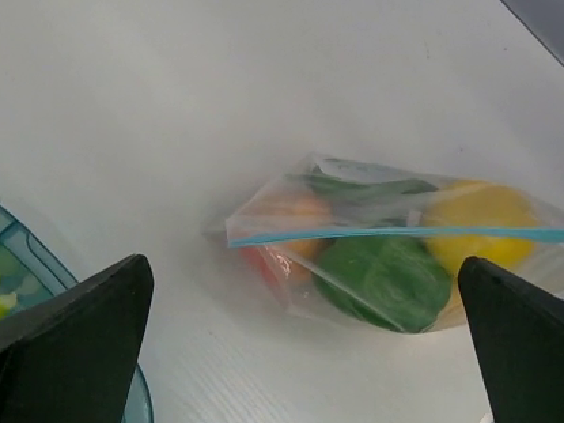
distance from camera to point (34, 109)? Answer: Approximately 446 millimeters
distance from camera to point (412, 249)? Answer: Approximately 350 millimeters
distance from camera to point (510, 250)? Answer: Approximately 341 millimeters
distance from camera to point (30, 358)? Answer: Approximately 88 millimeters
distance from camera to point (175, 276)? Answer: Approximately 429 millimeters
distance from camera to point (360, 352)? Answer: Approximately 448 millimeters
